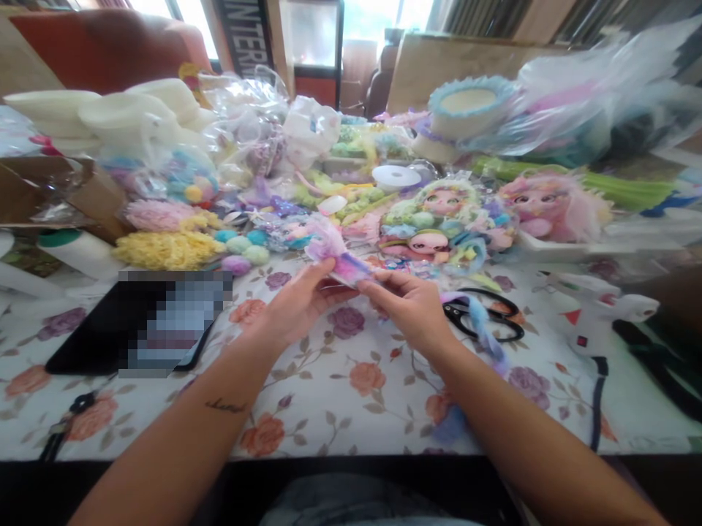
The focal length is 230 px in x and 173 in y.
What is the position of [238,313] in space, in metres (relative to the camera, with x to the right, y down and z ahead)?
(-0.144, 0.087, 0.287)

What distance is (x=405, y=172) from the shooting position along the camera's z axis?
1.432ft

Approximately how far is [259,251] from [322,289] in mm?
127

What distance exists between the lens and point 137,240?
11.04 inches

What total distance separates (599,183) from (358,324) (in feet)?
1.654

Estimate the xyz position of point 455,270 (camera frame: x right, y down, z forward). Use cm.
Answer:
(16.2, 1.6, 36.3)

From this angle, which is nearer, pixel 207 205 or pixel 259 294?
pixel 259 294

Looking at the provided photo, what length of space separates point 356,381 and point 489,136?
0.550 m

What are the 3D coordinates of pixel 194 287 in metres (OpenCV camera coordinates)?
(-0.252, 0.053, 0.359)

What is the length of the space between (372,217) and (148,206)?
1.027ft

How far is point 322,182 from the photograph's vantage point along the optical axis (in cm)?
43.6

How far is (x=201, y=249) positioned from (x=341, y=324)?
23.6 cm

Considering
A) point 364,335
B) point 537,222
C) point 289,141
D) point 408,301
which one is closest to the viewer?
point 408,301

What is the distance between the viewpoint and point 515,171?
1.417 feet

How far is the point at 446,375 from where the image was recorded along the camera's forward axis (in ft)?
0.727

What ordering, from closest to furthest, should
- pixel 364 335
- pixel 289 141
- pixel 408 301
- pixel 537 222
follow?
pixel 408 301, pixel 364 335, pixel 537 222, pixel 289 141

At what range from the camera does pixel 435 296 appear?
0.235m

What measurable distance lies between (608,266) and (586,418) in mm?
312

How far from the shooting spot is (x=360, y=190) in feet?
1.351

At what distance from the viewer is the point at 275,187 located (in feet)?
1.441

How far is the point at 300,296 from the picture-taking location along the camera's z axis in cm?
22.2

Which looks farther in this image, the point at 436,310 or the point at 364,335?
the point at 364,335
